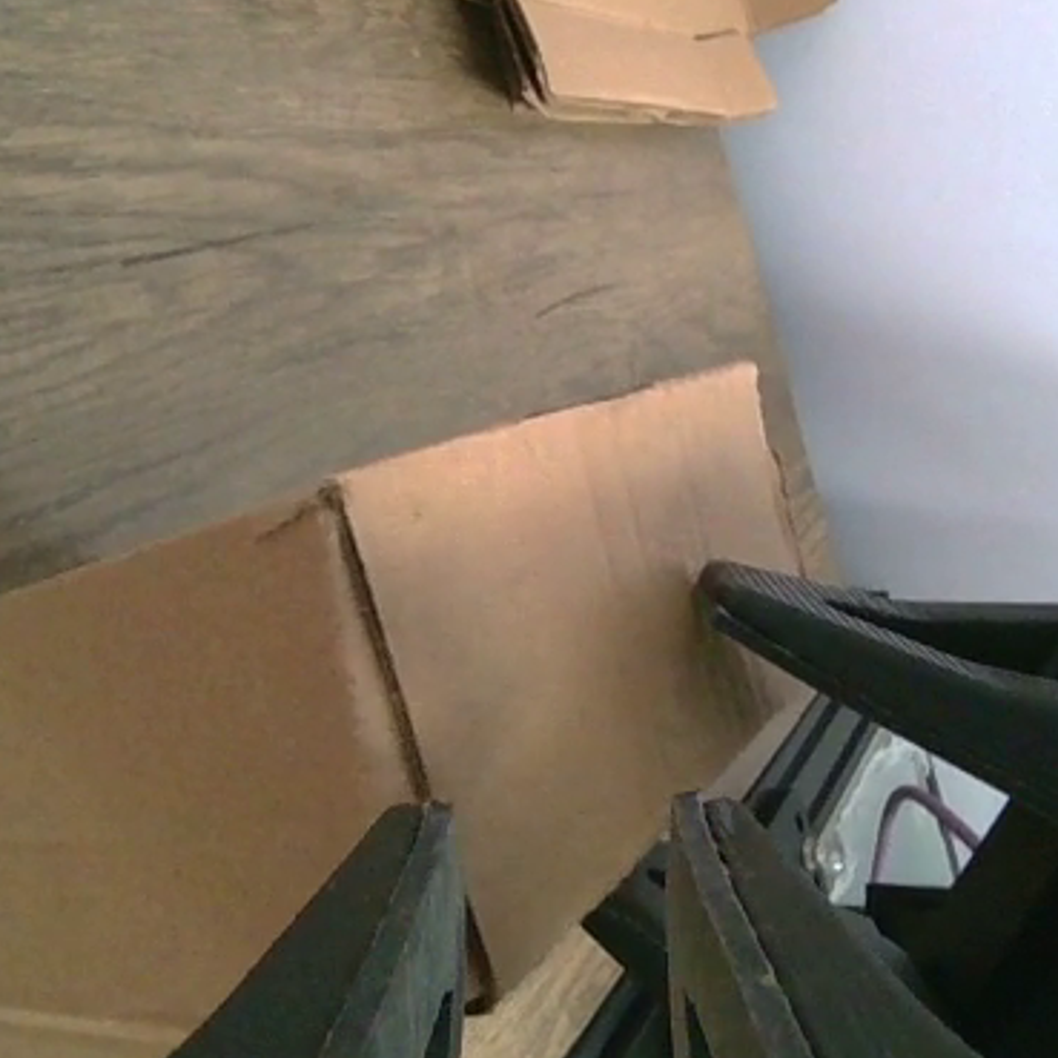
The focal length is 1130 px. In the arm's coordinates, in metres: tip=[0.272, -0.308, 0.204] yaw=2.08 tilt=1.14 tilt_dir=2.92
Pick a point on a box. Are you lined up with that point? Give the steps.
Box: at (15, 832)
Going straight down, the gripper lands at: (179, 857)
Error right in the picture ≈ 0.000 m
Error up in the picture ≈ 0.002 m
Picture right, in the arm's axes = (cos(yaw), sin(yaw)) = (cos(2.08), sin(2.08)) = (-0.487, 0.873)
Picture up, in the arm's axes = (-sin(yaw), cos(yaw)) = (-0.873, -0.487)
Move = error right × picture right + error up × picture up = 0.000 × (-0.487, 0.873) + 0.002 × (-0.873, -0.487) = (-0.002, -0.001) m
Goal = tip + move = (0.272, -0.308) + (-0.002, -0.001) = (0.270, -0.309) m
Length of the move = √((-0.002)² + (-0.001)²) = 0.002 m
Lined up (within 0.02 m)? 0.002 < 0.02, so yes
